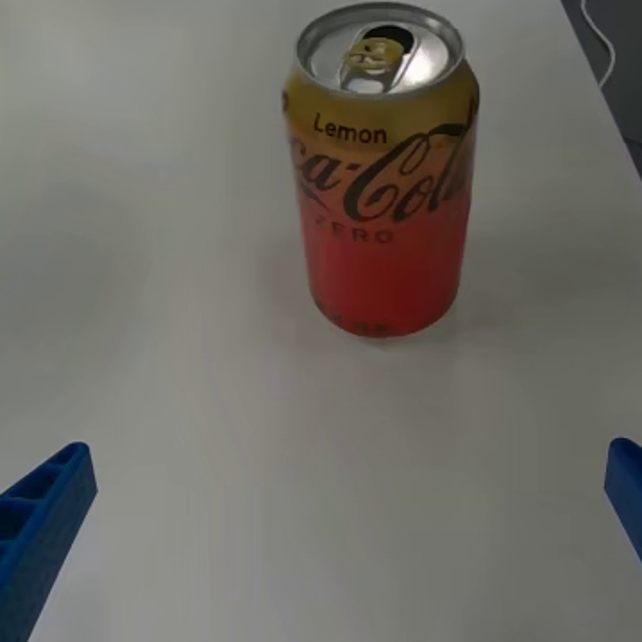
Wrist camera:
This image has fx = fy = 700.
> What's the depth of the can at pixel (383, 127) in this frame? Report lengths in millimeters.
212 millimeters
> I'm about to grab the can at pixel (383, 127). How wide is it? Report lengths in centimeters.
6 centimeters
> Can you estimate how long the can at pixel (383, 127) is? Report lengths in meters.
0.13 meters
